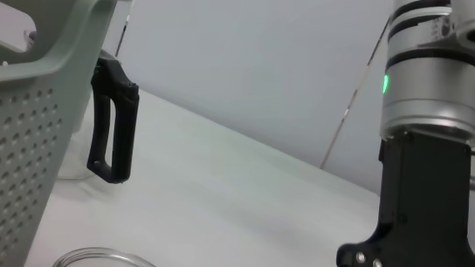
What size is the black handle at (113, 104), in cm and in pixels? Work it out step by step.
Physical size ≈ 11.0 cm
Edge pixels: (110, 182), (116, 60)
Apparent size = √((116 − 110)² + (182 − 60)²) = 122 px
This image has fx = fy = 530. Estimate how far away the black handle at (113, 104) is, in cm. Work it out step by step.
Distance = focal length × physical size / apparent size = 530 × 11.0 / 122 = 47.8 cm
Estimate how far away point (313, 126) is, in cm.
86.5
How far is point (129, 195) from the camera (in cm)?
50.8
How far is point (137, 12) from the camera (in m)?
0.911
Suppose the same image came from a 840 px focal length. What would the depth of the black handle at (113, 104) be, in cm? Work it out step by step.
Distance = focal length × physical size / apparent size = 840 × 11.0 / 122 = 75.7 cm
